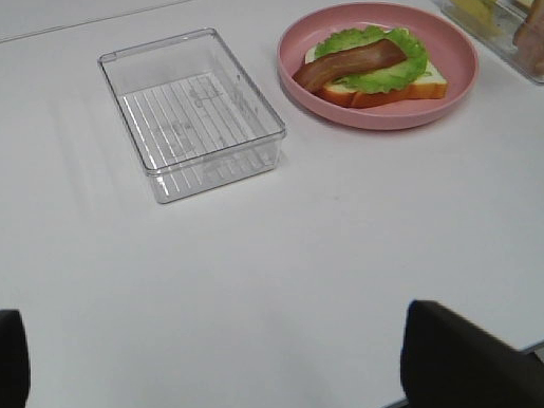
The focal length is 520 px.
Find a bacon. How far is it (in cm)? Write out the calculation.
Position in the image: (381, 53)
Edges: (296, 82), (398, 46)
Size in pixels = √((398 − 296)² + (82 − 46)²) = 108 px
True size ≈ 11.6 cm
Distance from the camera = focal length × true size ÷ size in pixels = 520 × 11.6 ÷ 108 = 55.9 cm
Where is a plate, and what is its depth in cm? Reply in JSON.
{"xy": [452, 53], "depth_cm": 57.7}
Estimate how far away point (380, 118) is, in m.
0.506
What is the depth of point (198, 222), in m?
0.460
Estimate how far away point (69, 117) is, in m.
0.561
